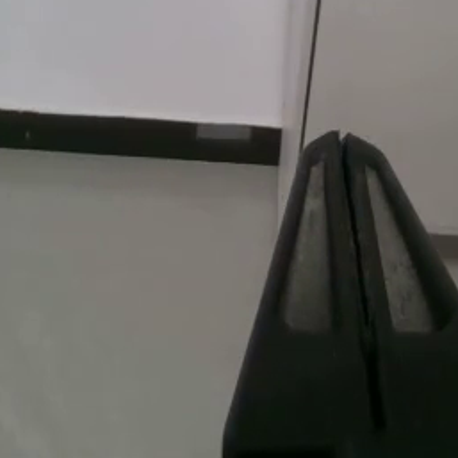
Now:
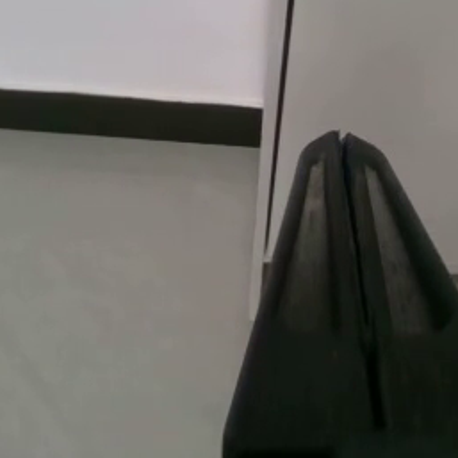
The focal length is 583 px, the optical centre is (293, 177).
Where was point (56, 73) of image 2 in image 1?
[111, 101]
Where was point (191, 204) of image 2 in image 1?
[223, 206]
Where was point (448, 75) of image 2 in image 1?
[430, 53]
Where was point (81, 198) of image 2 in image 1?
[130, 203]
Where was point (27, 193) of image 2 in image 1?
[84, 199]
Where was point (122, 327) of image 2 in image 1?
[170, 299]
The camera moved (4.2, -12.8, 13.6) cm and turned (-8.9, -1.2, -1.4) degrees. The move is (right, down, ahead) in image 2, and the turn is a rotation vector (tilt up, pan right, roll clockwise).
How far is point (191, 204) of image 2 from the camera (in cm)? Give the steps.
Match in image 1: (223, 206)
Lens distortion: small
Corrected for the turn = (223, 206) rotated by (8.9, 1.2, 1.4) degrees = (236, 114)
Parallax in y = 114 − 204 = -90 px
Pixels from centre = 114 − 177 = -63 px
Depth = (focal length × move down − pixels from centre × move ahead) ÷ parallax = (583 × (-12.8) − (-63) × 13.6) ÷ (-90) = (-7462.4 − (-856.8)) ÷ (-90) = -6605.6 ÷ (-90) = 73.4 cm
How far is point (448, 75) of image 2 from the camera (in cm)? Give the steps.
Match in image 1: (430, 53)
Lens distortion: small
Corrected for the turn = (430, 53) rotated by (8.9, 1.2, 1.4) degrees = (454, -43)
Parallax in y = -43 − 75 = -118 px
Pixels from centre = -43 − 177 = -220 px
Depth = (focal length × move down − pixels from centre × move ahead) ÷ parallax = (583 × (-12.8) − (-220) × 13.6) ÷ (-118) = (-7462.4 − (-2992)) ÷ (-118) = -4470.4 ÷ (-118) = 37.9 cm
